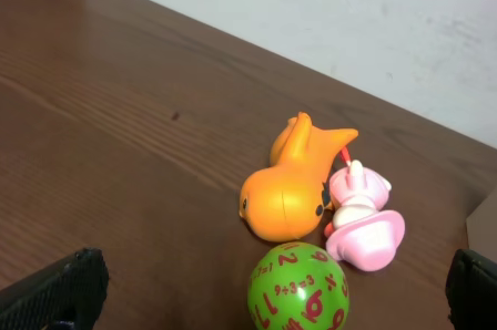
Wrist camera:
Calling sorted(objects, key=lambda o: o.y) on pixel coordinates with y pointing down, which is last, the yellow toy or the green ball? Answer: The green ball.
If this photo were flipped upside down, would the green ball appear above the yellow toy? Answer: Yes.
